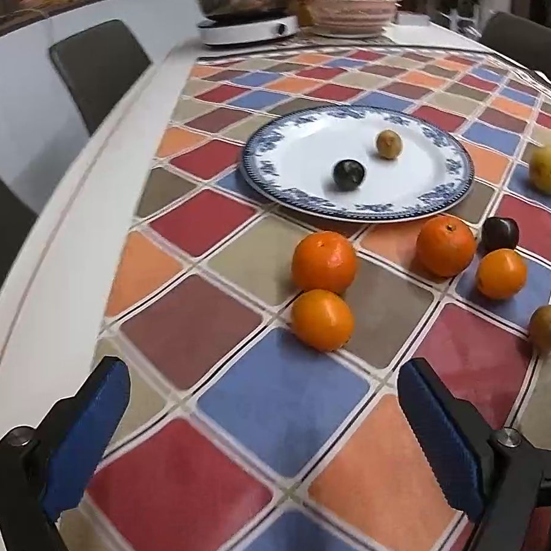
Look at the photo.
Jaw opening for the orange tangerine (inches)? Leave out the unit.
1.4
What distance separates the orange tangerine from the camera (inches)? Leave out the unit.
7.4
